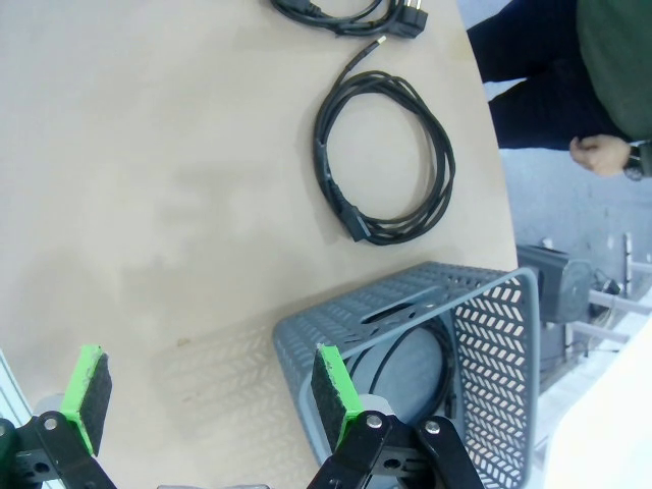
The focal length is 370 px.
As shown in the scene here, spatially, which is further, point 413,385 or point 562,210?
point 562,210

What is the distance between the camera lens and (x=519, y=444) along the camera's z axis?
349mm

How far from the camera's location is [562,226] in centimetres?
172.8

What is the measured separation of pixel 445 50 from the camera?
0.37 metres

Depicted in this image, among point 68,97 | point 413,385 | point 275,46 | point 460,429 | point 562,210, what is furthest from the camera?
point 562,210

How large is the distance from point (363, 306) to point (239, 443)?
19.7 cm

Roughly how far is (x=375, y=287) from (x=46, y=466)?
0.32 meters

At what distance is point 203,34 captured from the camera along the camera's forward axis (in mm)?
283

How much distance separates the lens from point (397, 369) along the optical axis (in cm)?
39.4

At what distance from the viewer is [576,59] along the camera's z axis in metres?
0.49

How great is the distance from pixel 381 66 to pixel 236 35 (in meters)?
0.15

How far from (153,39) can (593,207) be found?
2.38 m

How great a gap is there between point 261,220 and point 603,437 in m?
0.99

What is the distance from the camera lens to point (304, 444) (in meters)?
0.37

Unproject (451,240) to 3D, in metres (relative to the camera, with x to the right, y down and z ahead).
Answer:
(0.142, -0.012, 0.401)

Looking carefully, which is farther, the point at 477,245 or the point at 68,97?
the point at 477,245

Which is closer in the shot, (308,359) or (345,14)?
(308,359)

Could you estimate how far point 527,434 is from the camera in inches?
13.14

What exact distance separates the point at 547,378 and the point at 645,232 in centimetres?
163.2

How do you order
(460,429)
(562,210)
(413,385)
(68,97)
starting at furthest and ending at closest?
(562,210)
(460,429)
(413,385)
(68,97)

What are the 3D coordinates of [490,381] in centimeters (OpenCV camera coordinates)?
(18.6, 14.6, 37.4)

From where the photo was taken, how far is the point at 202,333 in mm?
318

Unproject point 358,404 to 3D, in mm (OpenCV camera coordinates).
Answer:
(9, 44, 101)
